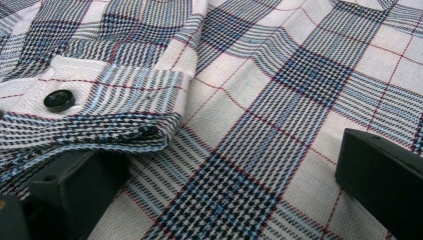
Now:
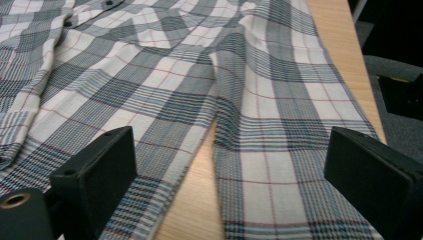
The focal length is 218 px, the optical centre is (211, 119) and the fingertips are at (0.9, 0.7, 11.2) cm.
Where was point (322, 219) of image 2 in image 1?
out of view
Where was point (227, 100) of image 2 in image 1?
out of view
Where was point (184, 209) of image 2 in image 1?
out of view
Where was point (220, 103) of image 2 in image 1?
out of view
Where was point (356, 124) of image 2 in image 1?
out of view
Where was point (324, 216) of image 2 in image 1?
out of view
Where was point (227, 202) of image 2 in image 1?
out of view
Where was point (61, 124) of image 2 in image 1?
[237, 119]
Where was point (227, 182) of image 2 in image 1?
out of view
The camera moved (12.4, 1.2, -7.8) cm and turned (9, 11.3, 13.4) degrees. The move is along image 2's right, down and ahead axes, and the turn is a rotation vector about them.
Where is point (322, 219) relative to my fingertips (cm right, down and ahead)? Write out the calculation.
In image 1: out of view, so can't triangulate
Estimated depth ≈ 13.1 cm
Right of the camera ≈ 6.8 cm
Down from the camera ≈ 6.1 cm
Offset = (right, down, depth) - fingertips = (6.8, 6.1, 13.1) - (0.9, 0.7, 11.2) = (5.9, 5.4, 1.9) cm
Between the fingers? no
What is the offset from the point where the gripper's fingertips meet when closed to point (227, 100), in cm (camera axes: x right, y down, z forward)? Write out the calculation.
In image 1: out of view, so can't triangulate
Estimated depth ≈ 18.4 cm
Right of the camera = (x - centre x) * depth / focal length = (227 - 211) * 18.4 / 218 = 1.4 cm
Down from the camera = (y - centre y) * depth / focal length = (100 - 119) * 18.4 / 218 = -1.6 cm
Offset = (right, down, depth) - fingertips = (1.4, -1.6, 18.4) - (0.9, 0.7, 11.2) = (0.5, -2.3, 7.2) cm
Between the fingers? no
